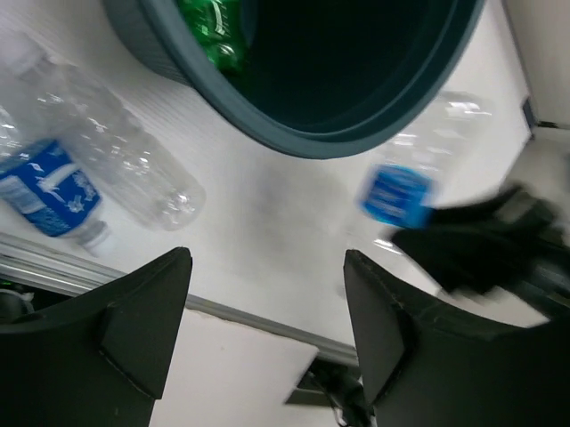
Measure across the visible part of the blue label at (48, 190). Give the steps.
Actual size ≈ 6.6 cm
Opposite edges: (23, 162), (78, 225)
Apparent size = √((78 - 23)² + (225 - 162)²) = 84 px
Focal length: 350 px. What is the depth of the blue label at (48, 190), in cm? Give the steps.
Depth = focal length · actual size / apparent size = 350 · 6.6 / 84 = 27.5 cm
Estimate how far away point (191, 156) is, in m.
0.413
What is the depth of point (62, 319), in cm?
7.3
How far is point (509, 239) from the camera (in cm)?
27.4
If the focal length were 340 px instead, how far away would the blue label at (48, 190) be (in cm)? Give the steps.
Depth = focal length · actual size / apparent size = 340 · 6.6 / 84 = 26.7 cm
